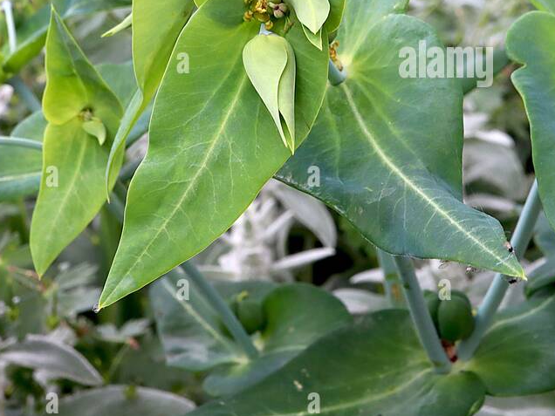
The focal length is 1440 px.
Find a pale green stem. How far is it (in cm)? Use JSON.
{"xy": [421, 314], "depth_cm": 37.0}
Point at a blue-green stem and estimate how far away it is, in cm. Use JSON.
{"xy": [517, 241], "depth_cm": 37.0}
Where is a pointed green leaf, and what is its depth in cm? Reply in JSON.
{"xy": [342, 392], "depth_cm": 37.2}
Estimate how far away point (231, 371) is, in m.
0.418
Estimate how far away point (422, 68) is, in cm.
33.2
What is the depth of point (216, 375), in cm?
41.5
